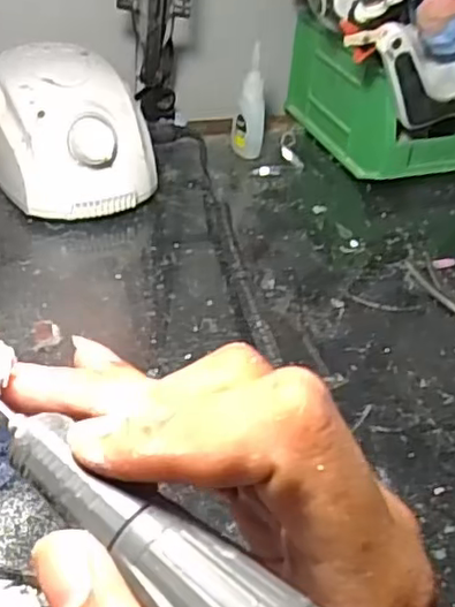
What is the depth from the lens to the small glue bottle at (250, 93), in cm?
56.2
